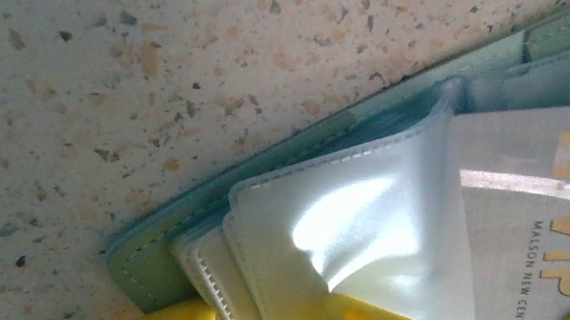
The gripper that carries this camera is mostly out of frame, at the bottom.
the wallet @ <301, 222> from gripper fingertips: 28mm.
